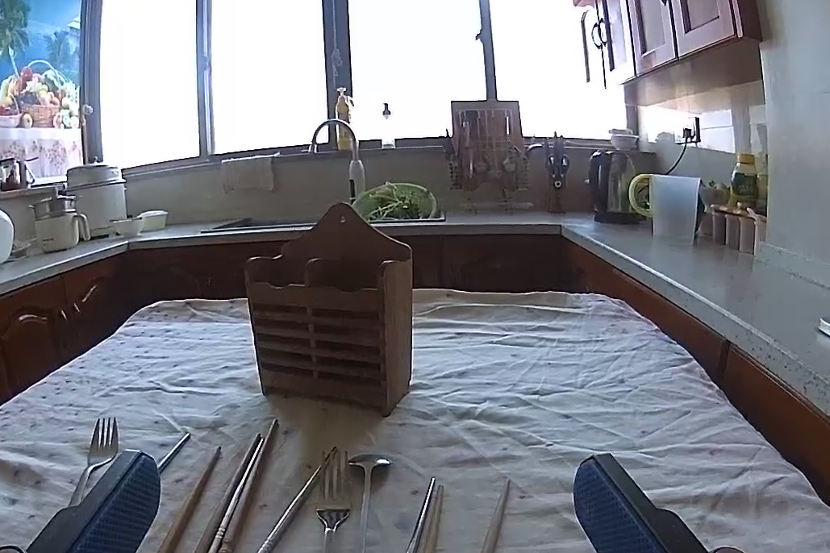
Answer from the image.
Prompt: Which sideways nudge to the sink tap is the risky one with the kettle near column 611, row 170 nearby, left or right from the camera's view?
Response: right

Prompt: In standard image coordinates, is the x value of the kettle greater than half the image width?
Response: yes

